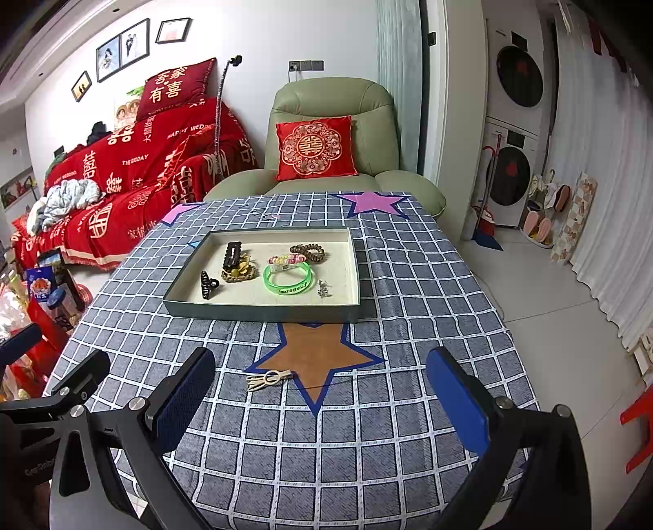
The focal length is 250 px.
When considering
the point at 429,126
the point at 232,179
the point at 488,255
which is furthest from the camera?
the point at 488,255

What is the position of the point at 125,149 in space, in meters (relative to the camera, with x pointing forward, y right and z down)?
(1.359, -1.559, -1.035)

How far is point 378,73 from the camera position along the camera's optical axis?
1.363m

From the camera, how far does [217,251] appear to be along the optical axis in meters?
0.480

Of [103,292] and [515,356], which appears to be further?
[103,292]

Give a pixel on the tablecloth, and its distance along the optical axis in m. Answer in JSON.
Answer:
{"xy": [408, 285], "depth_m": 0.386}

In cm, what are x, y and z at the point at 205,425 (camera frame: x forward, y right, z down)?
(22.1, -12.5, 16.1)

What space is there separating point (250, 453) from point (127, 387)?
0.198 metres

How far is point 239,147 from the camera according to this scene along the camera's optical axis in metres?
1.501

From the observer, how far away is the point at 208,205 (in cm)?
69.3

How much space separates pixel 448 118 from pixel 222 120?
143.0 centimetres

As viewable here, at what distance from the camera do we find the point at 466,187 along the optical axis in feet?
4.043

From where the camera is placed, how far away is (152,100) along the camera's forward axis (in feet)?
3.972

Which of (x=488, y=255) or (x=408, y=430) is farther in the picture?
(x=488, y=255)

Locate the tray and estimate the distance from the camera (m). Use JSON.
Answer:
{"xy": [261, 312], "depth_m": 0.323}

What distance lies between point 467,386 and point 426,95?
158.2cm

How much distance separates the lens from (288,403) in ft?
0.808

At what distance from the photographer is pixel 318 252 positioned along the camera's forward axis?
0.460 metres

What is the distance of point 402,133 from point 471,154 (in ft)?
1.393
